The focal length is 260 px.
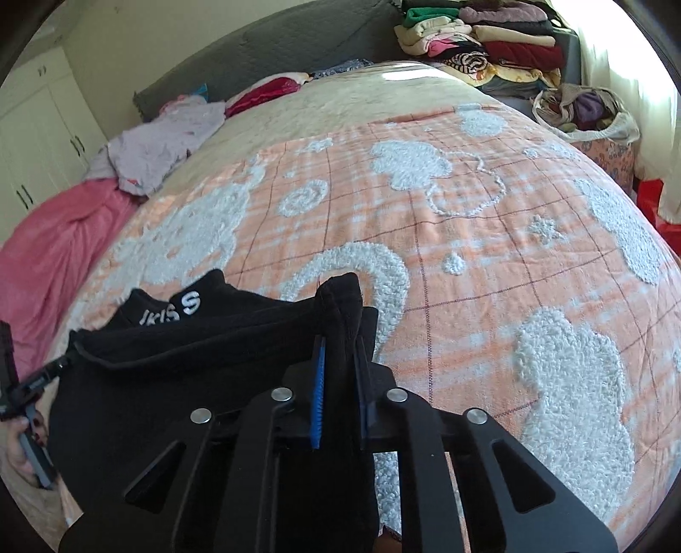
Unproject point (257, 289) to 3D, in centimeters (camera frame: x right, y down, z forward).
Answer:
(-6.8, 0.8, 21.3)

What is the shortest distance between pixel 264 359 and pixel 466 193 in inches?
8.64

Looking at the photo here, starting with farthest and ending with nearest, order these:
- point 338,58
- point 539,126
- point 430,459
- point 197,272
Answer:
point 338,58 → point 539,126 → point 197,272 → point 430,459

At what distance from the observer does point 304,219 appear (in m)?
0.26

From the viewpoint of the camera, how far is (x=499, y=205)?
195 mm

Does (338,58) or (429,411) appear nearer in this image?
(429,411)

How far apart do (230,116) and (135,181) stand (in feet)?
2.67

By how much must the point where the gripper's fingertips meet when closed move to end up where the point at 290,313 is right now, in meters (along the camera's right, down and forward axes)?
(-0.031, -0.015, 0.031)

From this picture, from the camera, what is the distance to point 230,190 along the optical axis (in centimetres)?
37.4

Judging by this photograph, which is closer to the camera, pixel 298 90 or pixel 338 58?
pixel 298 90

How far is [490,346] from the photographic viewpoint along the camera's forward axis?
5.01 inches

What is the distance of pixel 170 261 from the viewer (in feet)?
0.97

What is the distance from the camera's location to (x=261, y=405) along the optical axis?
70 mm

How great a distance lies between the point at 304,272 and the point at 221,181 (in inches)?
12.96

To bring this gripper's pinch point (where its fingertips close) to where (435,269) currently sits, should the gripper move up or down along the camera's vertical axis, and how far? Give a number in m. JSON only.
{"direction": "up", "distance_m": 0.044}

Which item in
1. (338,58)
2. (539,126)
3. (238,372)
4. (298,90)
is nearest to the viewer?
(238,372)

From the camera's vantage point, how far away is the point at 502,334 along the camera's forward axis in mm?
129

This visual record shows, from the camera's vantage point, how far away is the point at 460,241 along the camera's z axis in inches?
7.15

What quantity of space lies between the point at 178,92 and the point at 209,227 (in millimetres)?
1976

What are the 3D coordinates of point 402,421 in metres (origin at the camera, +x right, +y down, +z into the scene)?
(0.019, 0.041, 0.066)

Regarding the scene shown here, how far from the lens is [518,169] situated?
0.22 meters

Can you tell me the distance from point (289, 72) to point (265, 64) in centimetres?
18.6

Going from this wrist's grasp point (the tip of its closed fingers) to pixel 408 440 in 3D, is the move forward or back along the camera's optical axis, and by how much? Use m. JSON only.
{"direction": "back", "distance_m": 0.073}

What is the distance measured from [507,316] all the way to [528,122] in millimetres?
404

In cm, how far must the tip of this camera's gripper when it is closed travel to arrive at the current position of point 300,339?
3.0

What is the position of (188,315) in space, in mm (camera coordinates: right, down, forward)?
(-128, 31, 197)

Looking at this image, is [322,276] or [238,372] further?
[322,276]
